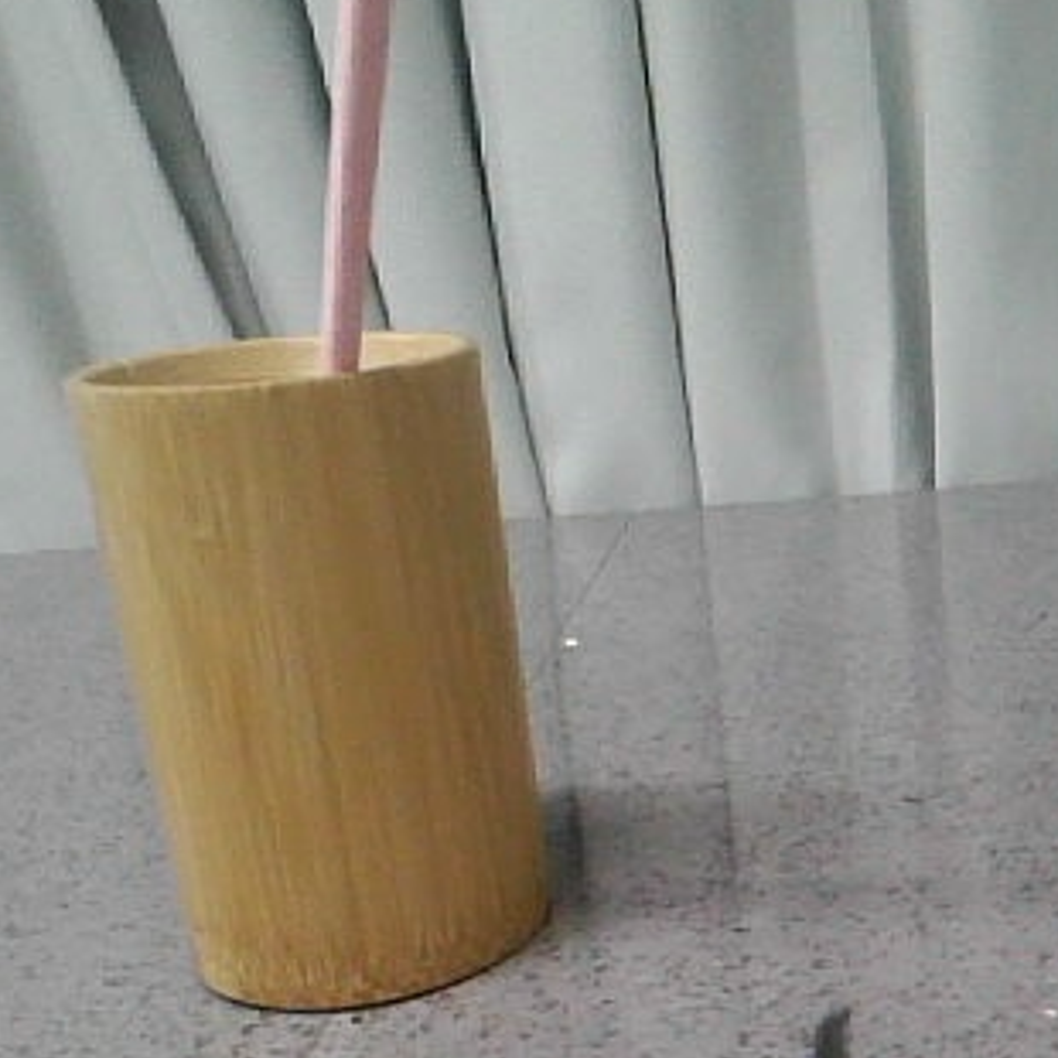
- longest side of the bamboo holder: 148 mm
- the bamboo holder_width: 77 mm
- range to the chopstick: 292 mm
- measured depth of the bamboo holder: 327 mm
